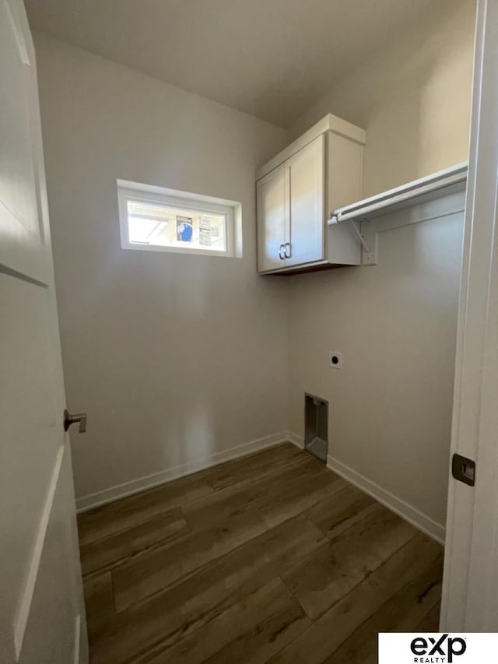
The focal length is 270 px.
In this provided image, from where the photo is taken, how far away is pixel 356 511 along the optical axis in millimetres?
1773

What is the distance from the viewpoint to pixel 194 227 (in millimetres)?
2205

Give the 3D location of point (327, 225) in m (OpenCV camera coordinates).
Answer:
(0.51, -0.68, 1.72)

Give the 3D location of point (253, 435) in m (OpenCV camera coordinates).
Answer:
(0.04, 0.96, 2.49)

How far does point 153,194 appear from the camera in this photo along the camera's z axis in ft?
6.55

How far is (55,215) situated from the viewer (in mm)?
1626

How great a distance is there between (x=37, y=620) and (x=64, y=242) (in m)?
1.76

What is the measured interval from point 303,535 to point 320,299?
64.0 inches

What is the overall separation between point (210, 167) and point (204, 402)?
187 cm

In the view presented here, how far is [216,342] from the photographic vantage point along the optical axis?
2234mm

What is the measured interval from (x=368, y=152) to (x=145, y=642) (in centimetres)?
285

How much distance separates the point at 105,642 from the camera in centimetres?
110

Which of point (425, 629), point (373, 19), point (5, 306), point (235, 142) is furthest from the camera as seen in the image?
point (235, 142)

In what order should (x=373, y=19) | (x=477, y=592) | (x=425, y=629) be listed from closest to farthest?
(x=477, y=592)
(x=425, y=629)
(x=373, y=19)

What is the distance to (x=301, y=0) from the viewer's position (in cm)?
137

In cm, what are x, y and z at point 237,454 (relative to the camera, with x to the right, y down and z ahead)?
(-10, 110, 240)

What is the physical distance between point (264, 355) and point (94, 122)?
2.06 metres

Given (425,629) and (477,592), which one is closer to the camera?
(477,592)

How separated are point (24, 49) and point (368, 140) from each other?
1.82 m

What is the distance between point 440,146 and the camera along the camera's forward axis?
1.44 metres

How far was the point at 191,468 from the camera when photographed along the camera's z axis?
220 centimetres

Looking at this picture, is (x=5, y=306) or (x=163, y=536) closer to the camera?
(x=5, y=306)

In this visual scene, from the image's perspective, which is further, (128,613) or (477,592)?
(128,613)
